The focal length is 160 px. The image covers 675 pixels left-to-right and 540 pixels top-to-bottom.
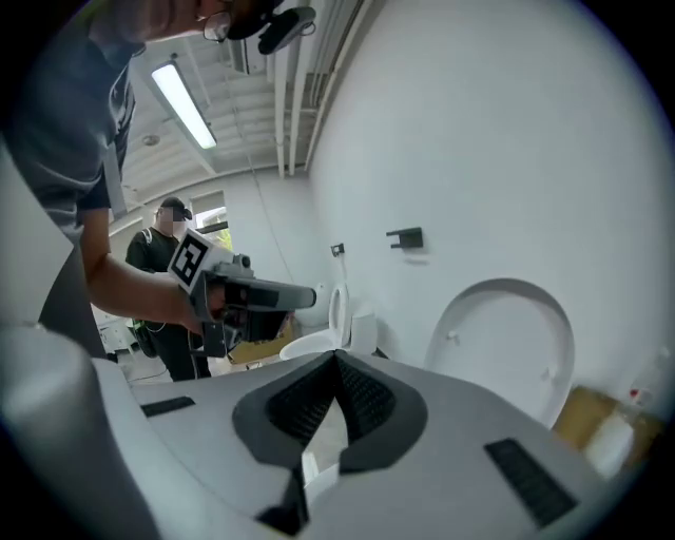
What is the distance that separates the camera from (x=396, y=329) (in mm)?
1083

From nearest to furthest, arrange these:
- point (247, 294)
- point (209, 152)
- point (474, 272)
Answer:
point (247, 294)
point (474, 272)
point (209, 152)

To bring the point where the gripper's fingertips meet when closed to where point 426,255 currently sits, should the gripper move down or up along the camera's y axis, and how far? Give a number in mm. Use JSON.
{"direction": "up", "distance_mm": 135}

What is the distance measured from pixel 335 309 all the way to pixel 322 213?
149.9cm

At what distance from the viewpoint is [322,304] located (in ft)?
7.254

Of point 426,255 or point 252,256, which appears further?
point 252,256

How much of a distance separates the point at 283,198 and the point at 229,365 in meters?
2.556

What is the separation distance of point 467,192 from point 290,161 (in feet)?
7.888

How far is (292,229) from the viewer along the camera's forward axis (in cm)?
257.6

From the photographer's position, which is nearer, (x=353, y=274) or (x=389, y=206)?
(x=389, y=206)

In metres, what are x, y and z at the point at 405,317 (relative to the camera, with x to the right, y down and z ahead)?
(0.437, 0.288, 0.955)

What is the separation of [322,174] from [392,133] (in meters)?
1.393

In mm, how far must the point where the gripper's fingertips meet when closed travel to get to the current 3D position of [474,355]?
424

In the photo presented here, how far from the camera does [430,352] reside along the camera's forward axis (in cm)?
39.3

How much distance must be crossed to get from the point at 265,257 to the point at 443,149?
8.595 ft

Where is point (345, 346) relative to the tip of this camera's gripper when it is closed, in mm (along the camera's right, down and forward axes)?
(65, 457, 942)

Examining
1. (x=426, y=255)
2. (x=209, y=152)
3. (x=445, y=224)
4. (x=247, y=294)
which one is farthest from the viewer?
(x=209, y=152)

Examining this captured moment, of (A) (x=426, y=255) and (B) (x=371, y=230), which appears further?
(B) (x=371, y=230)

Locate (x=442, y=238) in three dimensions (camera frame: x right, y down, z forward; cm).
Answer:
(44.5, -14.4, 59.6)

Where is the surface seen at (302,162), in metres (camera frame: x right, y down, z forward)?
(-0.588, -1.857, 2.349)

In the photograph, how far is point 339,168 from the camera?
1.349 m

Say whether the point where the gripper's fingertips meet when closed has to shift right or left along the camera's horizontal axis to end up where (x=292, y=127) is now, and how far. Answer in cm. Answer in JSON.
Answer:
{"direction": "left", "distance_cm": 47.7}

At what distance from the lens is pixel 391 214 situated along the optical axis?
872 millimetres

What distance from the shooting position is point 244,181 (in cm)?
229.7

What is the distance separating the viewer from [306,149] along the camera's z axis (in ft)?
6.999

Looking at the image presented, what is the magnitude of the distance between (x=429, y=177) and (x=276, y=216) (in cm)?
245.3

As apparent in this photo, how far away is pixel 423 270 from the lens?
2.444 ft
